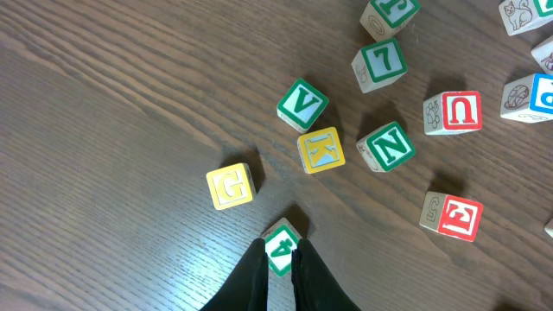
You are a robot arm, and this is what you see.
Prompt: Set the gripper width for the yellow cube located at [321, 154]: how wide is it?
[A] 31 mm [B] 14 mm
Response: A

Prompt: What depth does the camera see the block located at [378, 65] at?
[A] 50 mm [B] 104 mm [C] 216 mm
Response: C

